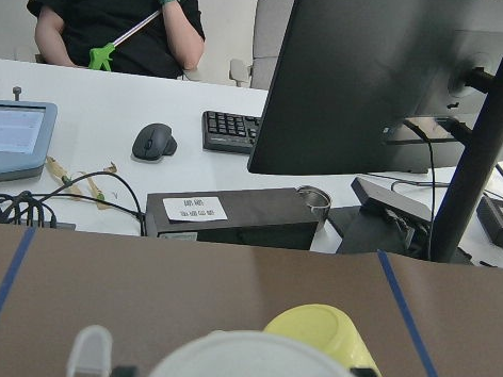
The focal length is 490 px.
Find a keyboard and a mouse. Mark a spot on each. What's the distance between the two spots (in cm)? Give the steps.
Keyboard: at (226, 132), depth ≈ 96.6 cm
Mouse: at (155, 142), depth ≈ 87.6 cm
Difference in the image plane ≈ 13.3 cm
Depth difference = 96.6 − 87.6 = 9.0 cm
Distance = √(difference in the image plane² + depth difference²) = √(13.3² + 9.0²) = 16.1 cm
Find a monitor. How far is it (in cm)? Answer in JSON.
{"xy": [399, 12], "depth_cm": 55.3}
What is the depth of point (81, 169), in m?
0.82
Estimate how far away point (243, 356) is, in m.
0.16
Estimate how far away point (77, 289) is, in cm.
47.3
